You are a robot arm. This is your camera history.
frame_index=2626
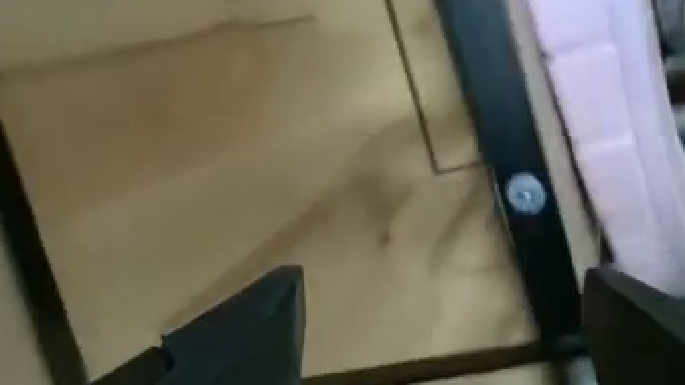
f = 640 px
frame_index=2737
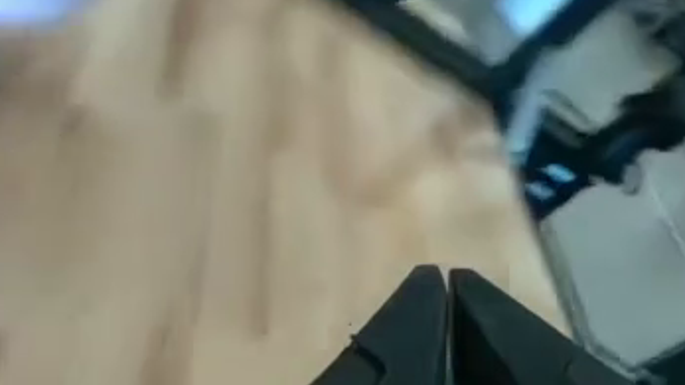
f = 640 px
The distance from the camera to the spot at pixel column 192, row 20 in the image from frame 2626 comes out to 0.298 m.
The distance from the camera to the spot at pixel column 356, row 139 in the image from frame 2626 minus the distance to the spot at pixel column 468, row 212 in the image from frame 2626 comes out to -0.186 m.
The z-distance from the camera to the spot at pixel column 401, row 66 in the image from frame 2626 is 0.546 m.
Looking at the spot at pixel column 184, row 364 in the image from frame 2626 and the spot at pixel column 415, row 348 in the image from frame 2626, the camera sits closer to the spot at pixel column 184, row 364 in the image from frame 2626.
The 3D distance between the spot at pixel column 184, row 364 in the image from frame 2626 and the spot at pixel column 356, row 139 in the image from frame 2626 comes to 0.368 m.
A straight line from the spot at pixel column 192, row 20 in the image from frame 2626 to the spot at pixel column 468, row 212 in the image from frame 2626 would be 0.388 m long.
